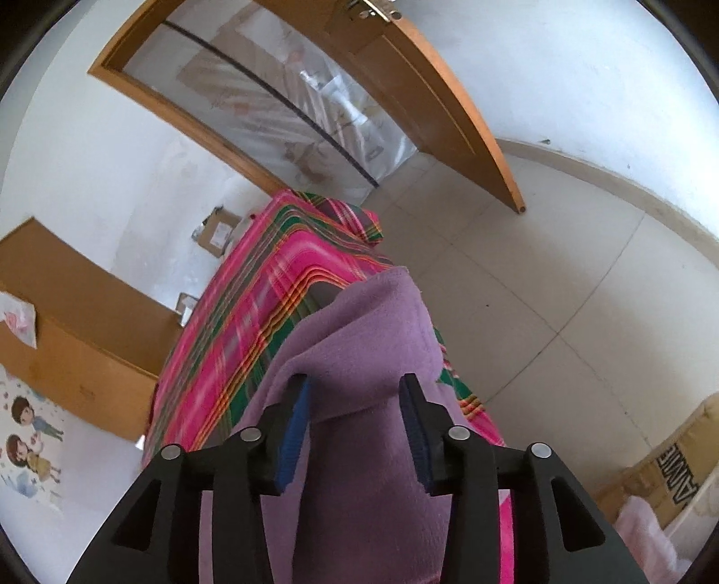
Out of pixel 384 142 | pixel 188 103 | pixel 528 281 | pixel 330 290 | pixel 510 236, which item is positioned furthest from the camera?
pixel 384 142

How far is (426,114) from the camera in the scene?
925 mm

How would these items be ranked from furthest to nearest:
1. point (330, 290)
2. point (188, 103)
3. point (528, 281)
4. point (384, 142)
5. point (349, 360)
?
point (384, 142)
point (188, 103)
point (528, 281)
point (330, 290)
point (349, 360)

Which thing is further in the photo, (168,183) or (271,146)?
(271,146)

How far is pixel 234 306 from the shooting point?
0.370 m

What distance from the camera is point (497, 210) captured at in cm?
99.8

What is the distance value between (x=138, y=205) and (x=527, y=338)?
1.845m

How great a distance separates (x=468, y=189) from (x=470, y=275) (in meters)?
0.497

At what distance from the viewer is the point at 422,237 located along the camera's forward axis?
4.102ft

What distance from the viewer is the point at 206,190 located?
1.177 meters

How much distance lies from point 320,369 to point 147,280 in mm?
1746

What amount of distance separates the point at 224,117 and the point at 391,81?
970mm

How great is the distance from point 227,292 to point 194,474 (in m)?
0.432

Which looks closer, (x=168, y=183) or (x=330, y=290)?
(x=330, y=290)

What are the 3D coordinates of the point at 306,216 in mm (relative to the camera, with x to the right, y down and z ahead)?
(-80, -143, 410)

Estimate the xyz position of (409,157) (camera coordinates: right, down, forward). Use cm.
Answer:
(35.2, -105.5, 170.1)

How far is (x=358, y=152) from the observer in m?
1.589

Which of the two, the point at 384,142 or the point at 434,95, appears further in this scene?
the point at 384,142

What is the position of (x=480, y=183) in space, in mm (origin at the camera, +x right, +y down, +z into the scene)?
(549, -568, 1075)

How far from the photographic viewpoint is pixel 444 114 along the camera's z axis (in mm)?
779

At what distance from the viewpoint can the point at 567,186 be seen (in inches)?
30.68

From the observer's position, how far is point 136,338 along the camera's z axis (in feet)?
3.638

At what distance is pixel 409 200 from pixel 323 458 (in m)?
1.519
